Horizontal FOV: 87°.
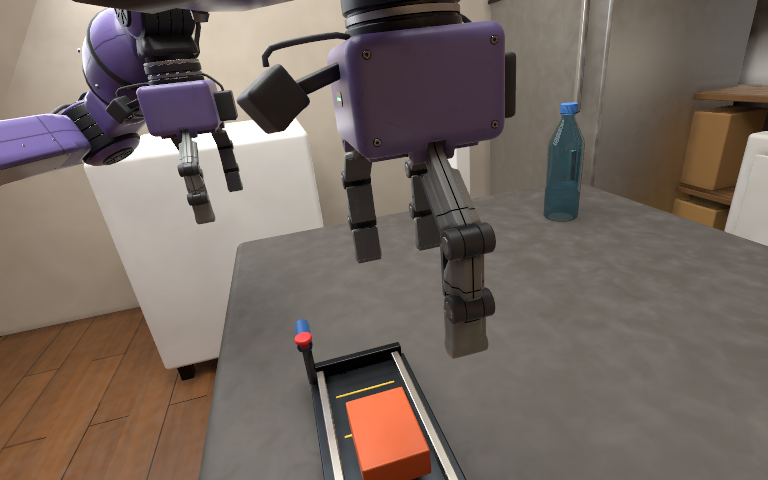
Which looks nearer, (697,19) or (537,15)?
(697,19)

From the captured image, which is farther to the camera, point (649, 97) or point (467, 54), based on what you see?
point (649, 97)

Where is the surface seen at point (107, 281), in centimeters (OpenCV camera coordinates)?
(-149.5, 22.4, 217.0)

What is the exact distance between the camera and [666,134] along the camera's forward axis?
171.6 cm

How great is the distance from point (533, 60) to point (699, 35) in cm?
62.9

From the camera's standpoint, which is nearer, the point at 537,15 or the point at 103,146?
the point at 103,146

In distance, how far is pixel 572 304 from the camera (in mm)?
636

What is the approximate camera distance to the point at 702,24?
1.57 m

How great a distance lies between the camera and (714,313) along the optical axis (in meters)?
0.58

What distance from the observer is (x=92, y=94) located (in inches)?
24.18

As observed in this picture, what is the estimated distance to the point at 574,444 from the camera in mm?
415

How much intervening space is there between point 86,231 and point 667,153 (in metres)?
2.80

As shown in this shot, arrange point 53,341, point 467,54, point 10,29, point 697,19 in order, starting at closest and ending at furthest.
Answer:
point 467,54, point 697,19, point 10,29, point 53,341

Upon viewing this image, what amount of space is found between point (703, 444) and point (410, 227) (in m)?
0.69

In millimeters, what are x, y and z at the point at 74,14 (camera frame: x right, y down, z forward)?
(-1334, -972, 1730)

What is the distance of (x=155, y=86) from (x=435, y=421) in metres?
0.49

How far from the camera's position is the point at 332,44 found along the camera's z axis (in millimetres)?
2037

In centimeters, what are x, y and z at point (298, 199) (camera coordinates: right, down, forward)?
(-31.8, -15.0, 149.1)

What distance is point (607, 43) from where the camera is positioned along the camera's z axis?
149.7 cm

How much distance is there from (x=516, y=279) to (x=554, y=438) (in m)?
0.34

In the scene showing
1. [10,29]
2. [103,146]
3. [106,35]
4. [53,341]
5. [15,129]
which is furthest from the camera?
[53,341]

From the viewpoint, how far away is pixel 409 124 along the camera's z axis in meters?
0.20

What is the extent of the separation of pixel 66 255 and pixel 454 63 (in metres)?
2.52
